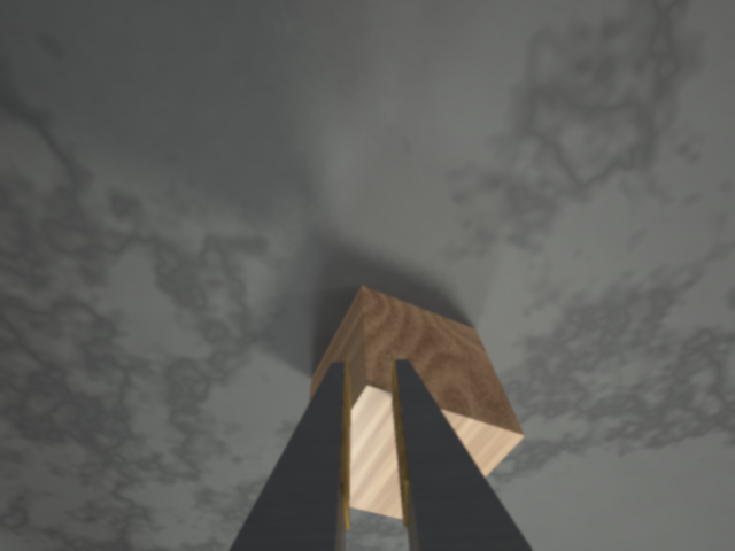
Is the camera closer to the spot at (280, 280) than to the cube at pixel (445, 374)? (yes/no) No
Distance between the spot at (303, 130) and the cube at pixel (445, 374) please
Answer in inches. 3.8
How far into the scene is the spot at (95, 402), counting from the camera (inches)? 7.5
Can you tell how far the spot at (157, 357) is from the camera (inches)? 7.1
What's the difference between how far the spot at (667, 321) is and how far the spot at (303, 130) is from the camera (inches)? 1.8
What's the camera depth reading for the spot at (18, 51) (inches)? 4.7
